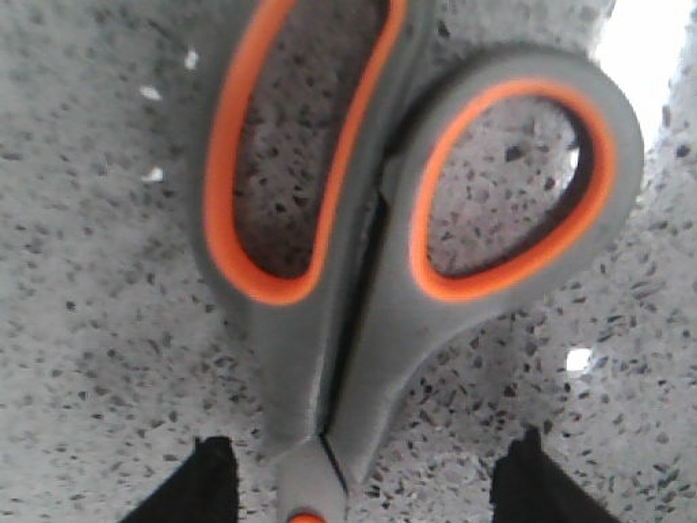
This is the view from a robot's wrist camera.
Q: State the lateral offset of the scissors at 383,259 with respect to the gripper tips. Measure in centimetres. Leave out the unit. Count right as positive.
A: 0.3
Q: how far do the fingers have to go forward to get to the scissors at 383,259
Measure in centimetres. Leave out the unit.
A: 2.3
Q: up or down in the cam view to aim at the scissors at 383,259
A: up
